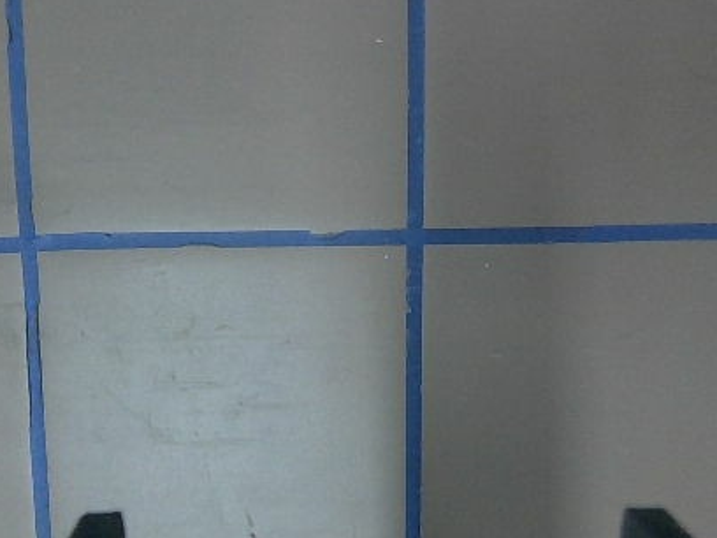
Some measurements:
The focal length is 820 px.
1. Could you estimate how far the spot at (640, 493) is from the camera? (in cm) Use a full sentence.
The camera is separated from the spot at (640, 493) by 51.7 cm.
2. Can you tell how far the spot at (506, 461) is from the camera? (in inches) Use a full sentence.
The distance from the camera to the spot at (506, 461) is 20.2 in.
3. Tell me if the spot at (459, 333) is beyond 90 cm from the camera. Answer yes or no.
no
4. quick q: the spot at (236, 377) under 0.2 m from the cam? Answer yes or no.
no
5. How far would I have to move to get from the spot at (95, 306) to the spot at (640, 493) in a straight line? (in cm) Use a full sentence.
The distance of the spot at (95, 306) from the spot at (640, 493) is about 36.0 cm.
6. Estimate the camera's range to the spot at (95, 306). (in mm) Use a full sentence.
Measured from the camera, the spot at (95, 306) is 504 mm away.
